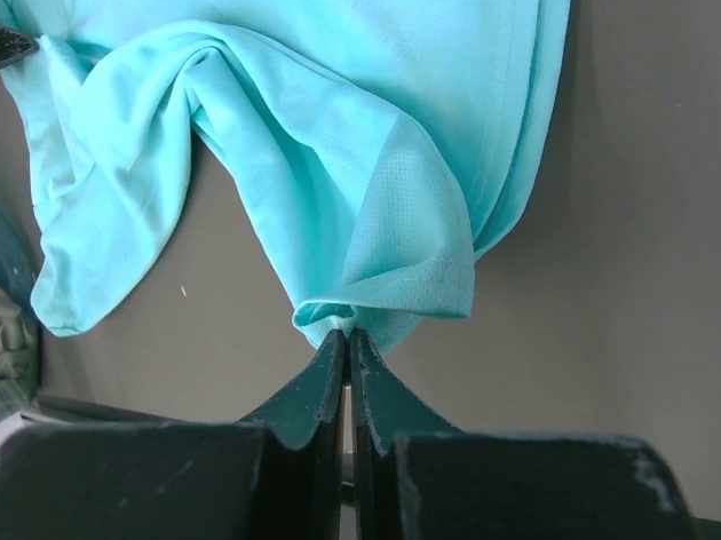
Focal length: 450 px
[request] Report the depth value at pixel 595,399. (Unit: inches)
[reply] 7.2 in
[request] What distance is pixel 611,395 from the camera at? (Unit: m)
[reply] 0.179 m
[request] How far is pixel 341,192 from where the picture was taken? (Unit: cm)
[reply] 20.6 cm
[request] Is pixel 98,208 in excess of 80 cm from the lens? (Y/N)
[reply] N
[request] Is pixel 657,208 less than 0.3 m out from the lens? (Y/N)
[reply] Y
